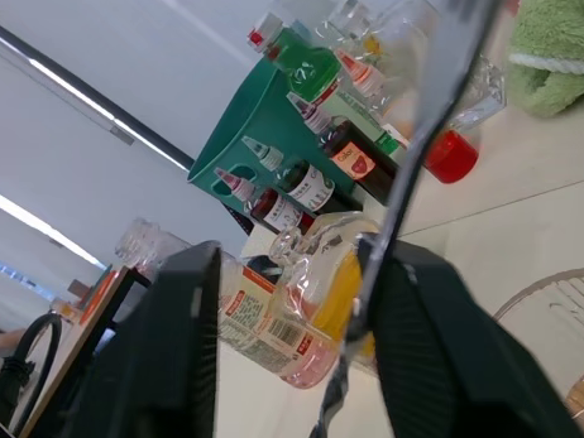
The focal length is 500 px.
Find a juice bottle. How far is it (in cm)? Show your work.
Pixel: (301, 181)
Edges: (287, 193), (309, 164)
Span in pixels = √((309 − 287)² + (193 − 164)²) = 36 px
Physical span ≈ 3.7 cm
Depth = focal length × physical span ÷ span in pixels = 500 × 3.7 ÷ 36 = 51.4 cm
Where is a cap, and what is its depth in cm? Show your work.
Pixel: (268, 29)
Edges: (251, 45), (279, 17)
Span in pixels = √((279 − 251)² + (45 − 17)²) = 40 px
Physical span ≈ 3.9 cm
Depth = focal length × physical span ÷ span in pixels = 500 × 3.9 ÷ 40 = 48.8 cm
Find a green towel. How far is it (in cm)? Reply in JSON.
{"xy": [577, 46], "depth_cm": 30.7}
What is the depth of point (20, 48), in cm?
133.9
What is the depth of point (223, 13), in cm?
100.5
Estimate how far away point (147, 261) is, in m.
0.37
